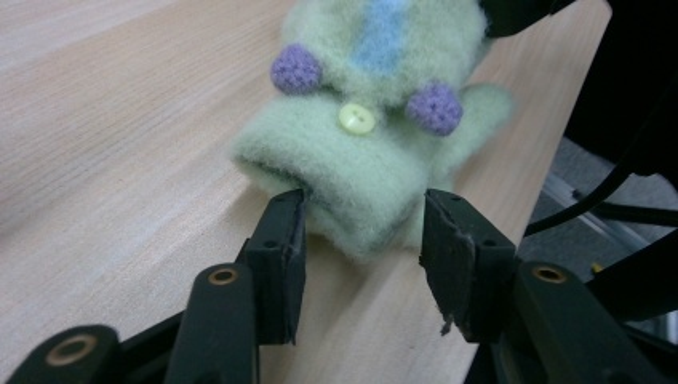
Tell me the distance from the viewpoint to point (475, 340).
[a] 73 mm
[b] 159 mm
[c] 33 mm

[a] 73 mm

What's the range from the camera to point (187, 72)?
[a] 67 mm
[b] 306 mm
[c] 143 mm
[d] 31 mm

[c] 143 mm

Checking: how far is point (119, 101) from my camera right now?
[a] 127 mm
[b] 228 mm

[a] 127 mm

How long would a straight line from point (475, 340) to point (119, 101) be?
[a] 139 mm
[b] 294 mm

[a] 139 mm

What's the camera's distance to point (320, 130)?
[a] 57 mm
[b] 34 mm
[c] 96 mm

[c] 96 mm

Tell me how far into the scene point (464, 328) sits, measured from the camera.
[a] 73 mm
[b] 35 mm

[a] 73 mm

